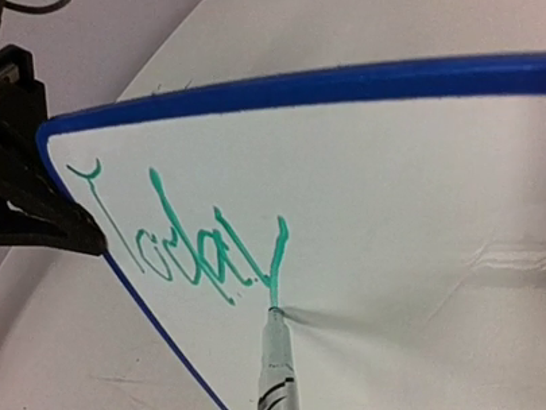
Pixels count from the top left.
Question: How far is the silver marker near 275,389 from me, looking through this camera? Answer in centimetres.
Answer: 10.7

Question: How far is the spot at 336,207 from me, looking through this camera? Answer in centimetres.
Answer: 10.2

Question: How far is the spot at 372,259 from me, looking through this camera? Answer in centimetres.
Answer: 10.8

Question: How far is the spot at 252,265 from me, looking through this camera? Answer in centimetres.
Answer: 13.5

